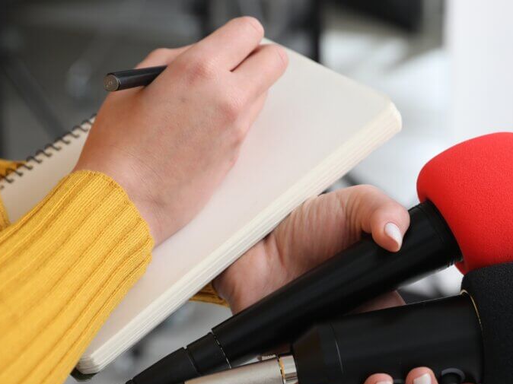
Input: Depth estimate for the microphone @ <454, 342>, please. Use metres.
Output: 0.55
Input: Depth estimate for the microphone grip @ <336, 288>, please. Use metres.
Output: 0.58
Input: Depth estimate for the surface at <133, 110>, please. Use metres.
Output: 0.61
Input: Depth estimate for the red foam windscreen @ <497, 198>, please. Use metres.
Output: 0.60
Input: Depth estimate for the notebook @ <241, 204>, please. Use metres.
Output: 0.64
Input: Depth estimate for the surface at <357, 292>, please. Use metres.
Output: 0.58
